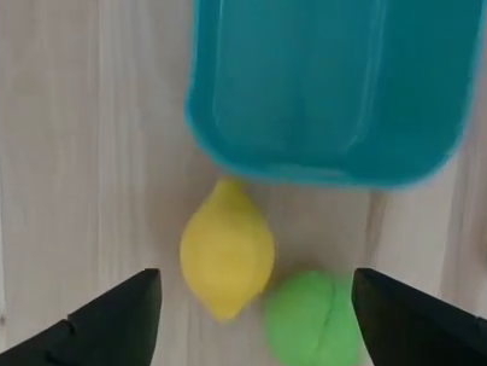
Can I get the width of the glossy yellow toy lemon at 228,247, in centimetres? The glossy yellow toy lemon at 228,247 is approximately 4.4 cm in width.
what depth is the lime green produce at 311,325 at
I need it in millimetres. From where the picture was taken, the lime green produce at 311,325 is about 176 mm away.
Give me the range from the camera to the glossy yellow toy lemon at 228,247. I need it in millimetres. The glossy yellow toy lemon at 228,247 sits 167 mm from the camera.
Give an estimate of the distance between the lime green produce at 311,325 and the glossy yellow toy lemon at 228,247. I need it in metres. The vector from the lime green produce at 311,325 to the glossy yellow toy lemon at 228,247 has a length of 0.053 m.
